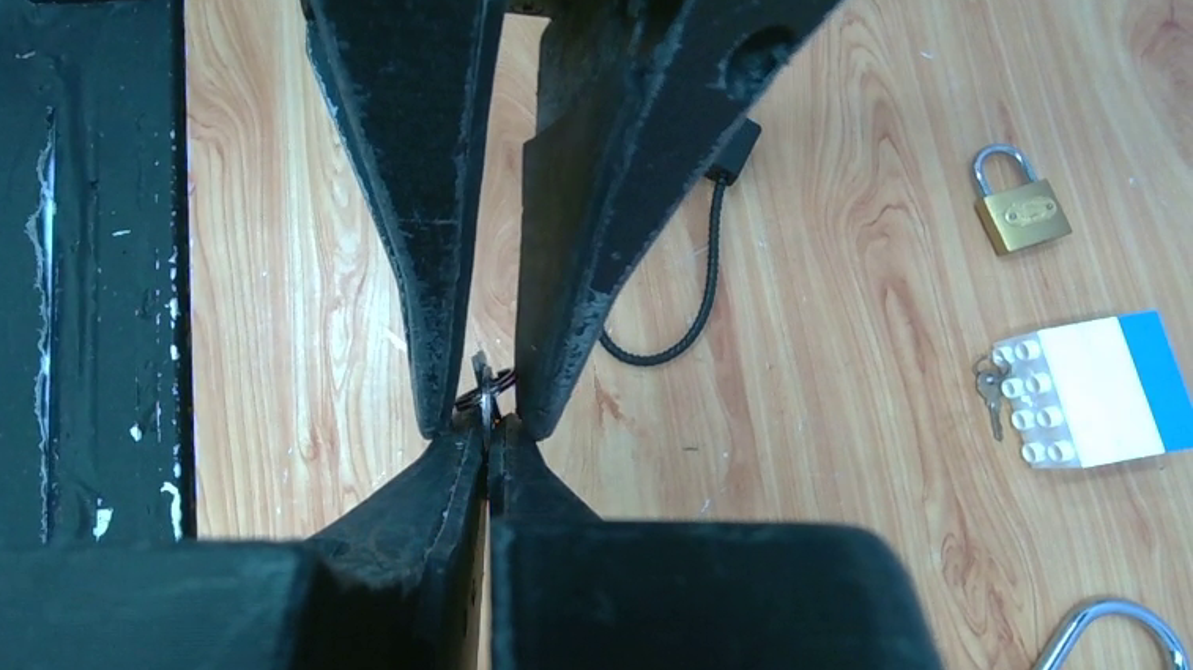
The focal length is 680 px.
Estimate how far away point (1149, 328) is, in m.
0.310
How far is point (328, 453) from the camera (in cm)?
32.9
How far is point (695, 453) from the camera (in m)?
0.330
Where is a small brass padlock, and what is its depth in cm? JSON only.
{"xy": [1023, 219], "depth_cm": 34.2}
